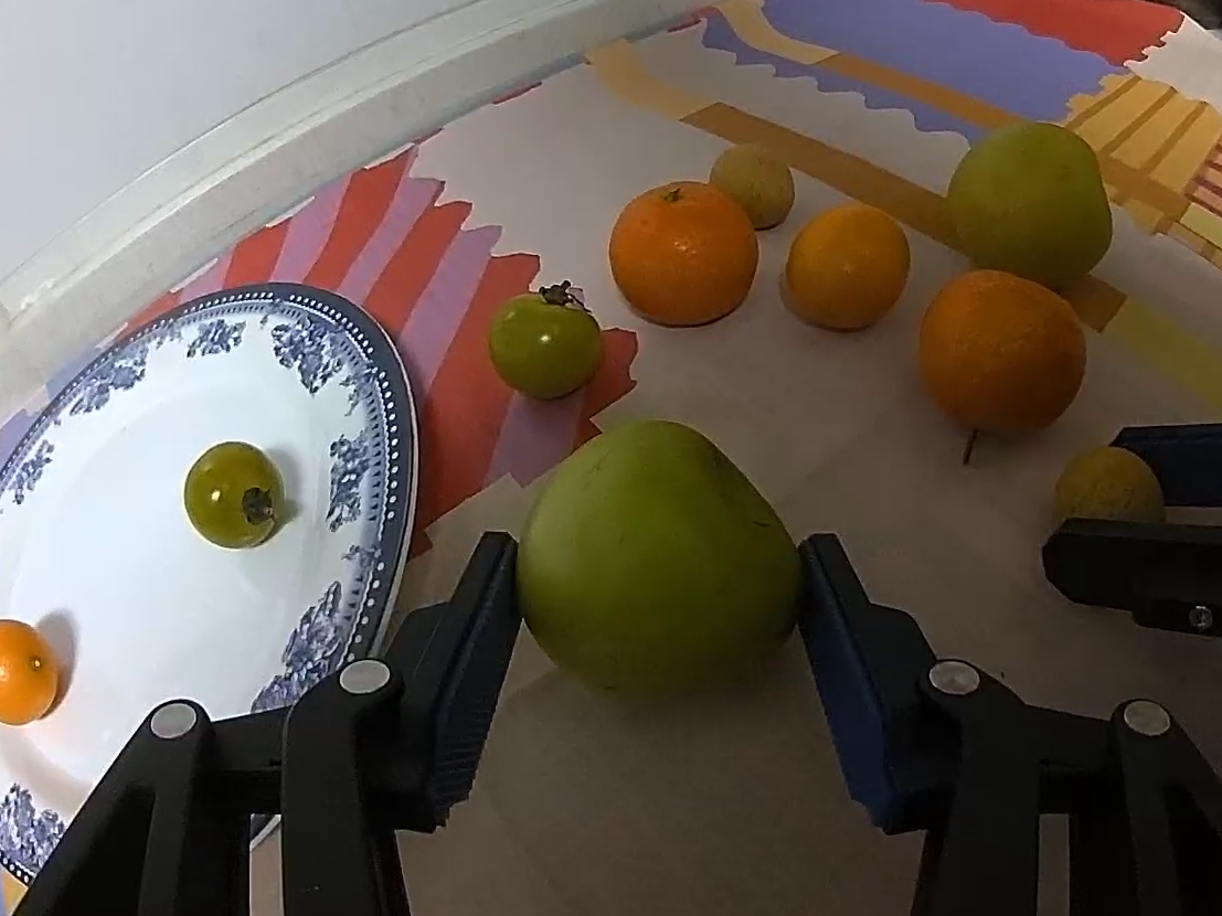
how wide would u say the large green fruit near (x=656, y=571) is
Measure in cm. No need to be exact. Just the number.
5
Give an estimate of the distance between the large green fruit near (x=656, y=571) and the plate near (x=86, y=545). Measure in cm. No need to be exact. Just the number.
20
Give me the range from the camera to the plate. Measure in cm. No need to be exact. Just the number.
16
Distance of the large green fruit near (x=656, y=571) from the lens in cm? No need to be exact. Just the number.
9
